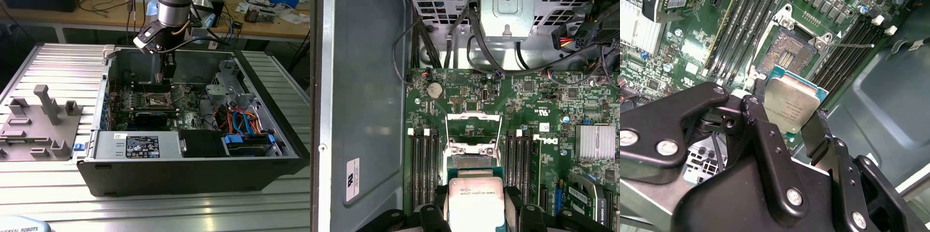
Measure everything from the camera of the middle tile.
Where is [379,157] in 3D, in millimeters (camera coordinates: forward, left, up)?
(192, 86, -39)

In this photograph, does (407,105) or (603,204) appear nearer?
(603,204)

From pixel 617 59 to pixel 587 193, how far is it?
182 millimetres

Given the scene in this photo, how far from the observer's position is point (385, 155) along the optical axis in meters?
0.206

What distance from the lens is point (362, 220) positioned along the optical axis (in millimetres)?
165

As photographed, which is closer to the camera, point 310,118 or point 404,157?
point 310,118

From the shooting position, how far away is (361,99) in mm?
155

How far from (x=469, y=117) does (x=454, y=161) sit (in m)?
0.061

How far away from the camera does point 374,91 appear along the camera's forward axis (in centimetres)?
17.6

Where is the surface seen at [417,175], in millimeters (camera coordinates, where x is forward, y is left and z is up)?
(253, 62, -76)

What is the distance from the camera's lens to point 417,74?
256mm

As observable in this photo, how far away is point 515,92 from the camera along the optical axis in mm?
253

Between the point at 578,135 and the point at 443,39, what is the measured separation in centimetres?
22.4

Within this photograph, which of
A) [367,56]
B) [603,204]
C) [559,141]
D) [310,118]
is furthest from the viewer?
[559,141]

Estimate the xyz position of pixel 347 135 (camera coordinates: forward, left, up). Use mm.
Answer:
(138, 86, -13)

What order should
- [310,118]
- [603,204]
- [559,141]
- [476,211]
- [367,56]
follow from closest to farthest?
[310,118], [476,211], [367,56], [603,204], [559,141]

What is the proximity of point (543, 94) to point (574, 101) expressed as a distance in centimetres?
4.3

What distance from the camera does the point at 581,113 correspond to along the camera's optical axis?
0.819ft

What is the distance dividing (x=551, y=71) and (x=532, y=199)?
0.160 metres

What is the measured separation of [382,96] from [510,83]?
6.17 inches

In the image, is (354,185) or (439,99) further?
(439,99)

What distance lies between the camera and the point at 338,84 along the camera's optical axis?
12.4 cm

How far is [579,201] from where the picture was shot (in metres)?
0.201
